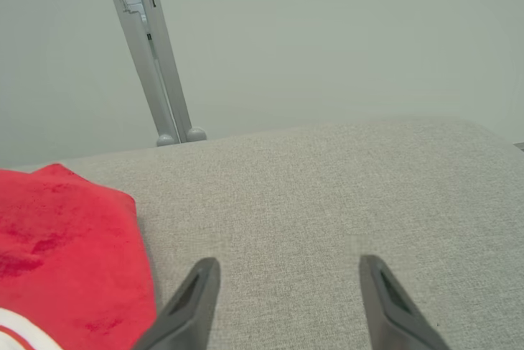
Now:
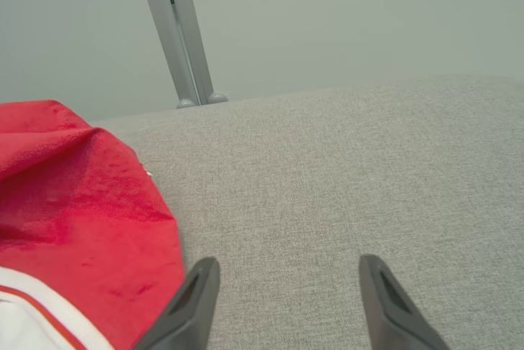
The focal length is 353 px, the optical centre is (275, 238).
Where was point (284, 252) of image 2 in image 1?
[246, 284]
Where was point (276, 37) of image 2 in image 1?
[250, 79]
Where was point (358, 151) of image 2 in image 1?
[317, 188]
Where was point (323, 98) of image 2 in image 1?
[289, 138]
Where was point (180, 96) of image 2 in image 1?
[159, 131]
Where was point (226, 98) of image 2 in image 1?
[204, 133]
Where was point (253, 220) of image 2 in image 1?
[219, 255]
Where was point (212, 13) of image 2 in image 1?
[189, 57]
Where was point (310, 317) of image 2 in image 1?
[267, 343]
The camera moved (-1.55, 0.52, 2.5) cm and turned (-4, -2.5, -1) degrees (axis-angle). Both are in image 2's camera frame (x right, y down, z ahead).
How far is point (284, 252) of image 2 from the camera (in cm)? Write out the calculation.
Same point in image 1: (246, 284)
Lens distortion: small
Corrected for the turn = (246, 284) rotated by (4, 2.5, 1) degrees = (261, 259)
Parallax in x = 261 − 284 = -23 px
Pixels from centre = 261 − 275 = -14 px
Depth = (focal length × move right − pixels from centre × move ahead) ÷ parallax = (353 × (-1.55) − (-14) × 2.5) ÷ (-23) = (-547.15 − (-35)) ÷ (-23) = -512.15 ÷ (-23) = 22.3 cm
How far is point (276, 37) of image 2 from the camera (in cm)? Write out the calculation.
Same point in image 1: (250, 79)
Lens distortion: small
Corrected for the turn = (250, 79) rotated by (4, 2.5, 1) degrees = (268, 48)
Parallax in y = 48 − 37 = 11 px
Pixels from centre = 48 − 238 = -190 px
Depth = (focal length × move down − pixels from centre × move ahead) ÷ parallax = (353 × 0.52 − (-190) × 2.5) ÷ 11 = (183.56 − (-475)) ÷ 11 = 658.56 ÷ 11 = 59.9 cm
